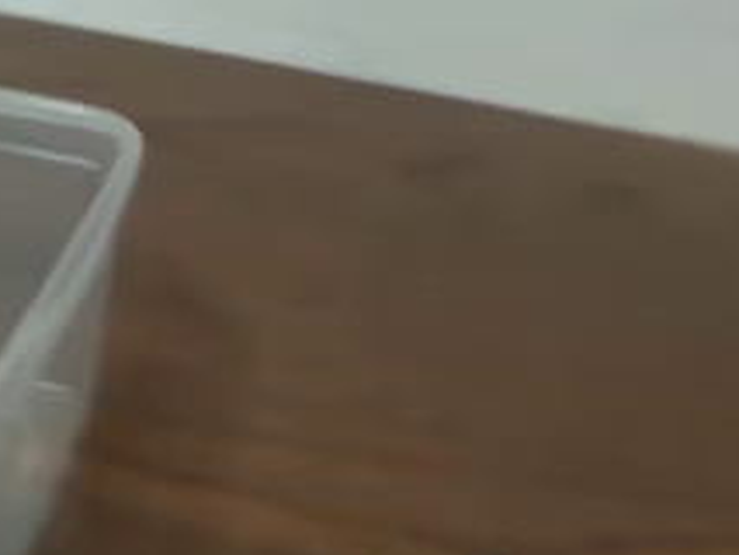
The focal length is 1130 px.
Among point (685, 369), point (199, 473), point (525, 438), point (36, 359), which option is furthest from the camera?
point (685, 369)

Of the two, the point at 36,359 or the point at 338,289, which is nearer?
the point at 36,359

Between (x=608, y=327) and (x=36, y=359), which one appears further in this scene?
(x=608, y=327)

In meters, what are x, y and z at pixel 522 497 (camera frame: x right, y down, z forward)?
(0.048, 0.070, 0.362)

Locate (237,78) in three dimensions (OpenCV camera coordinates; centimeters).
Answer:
(-7.0, -10.5, 58.8)

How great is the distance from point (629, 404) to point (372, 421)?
0.10 m

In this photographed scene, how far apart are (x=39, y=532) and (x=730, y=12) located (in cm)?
42.4

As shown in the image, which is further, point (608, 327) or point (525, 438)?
point (608, 327)

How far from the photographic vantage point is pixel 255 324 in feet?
1.36

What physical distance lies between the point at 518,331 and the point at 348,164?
0.439 feet

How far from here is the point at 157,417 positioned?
1.185ft

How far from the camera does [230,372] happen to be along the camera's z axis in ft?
1.27

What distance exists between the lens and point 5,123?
309mm

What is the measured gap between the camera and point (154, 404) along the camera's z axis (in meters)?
0.37

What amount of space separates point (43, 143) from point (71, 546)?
0.371 ft

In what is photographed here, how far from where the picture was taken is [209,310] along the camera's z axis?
0.41 m

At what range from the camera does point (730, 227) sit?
54.6 centimetres

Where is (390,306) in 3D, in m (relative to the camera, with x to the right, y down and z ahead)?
(0.007, 0.011, 0.438)

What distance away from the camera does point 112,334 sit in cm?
39.1

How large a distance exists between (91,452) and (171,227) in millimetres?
137

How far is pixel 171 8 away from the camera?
0.57 metres

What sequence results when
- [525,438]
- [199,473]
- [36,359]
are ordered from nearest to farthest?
[36,359]
[199,473]
[525,438]

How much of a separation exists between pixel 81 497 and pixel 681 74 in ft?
1.29
